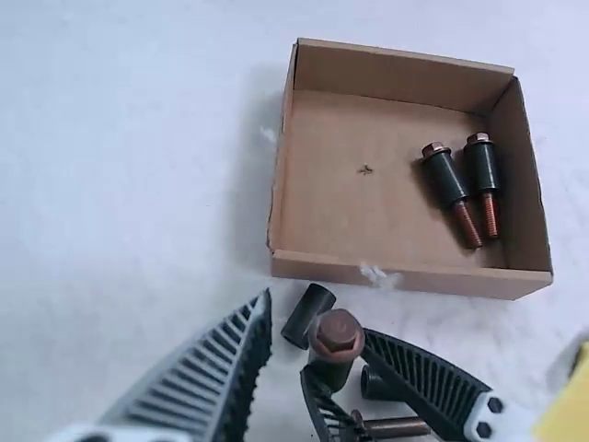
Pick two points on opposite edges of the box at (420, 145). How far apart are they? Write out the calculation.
Real size: about 16.2 cm
Opposite edges: (406, 290), (430, 55)
Size in the image = sqrt((430 - 406)^2 + (290 - 55)^2) = 236 px
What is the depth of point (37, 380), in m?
0.225
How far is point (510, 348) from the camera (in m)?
0.256
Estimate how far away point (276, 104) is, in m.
0.321
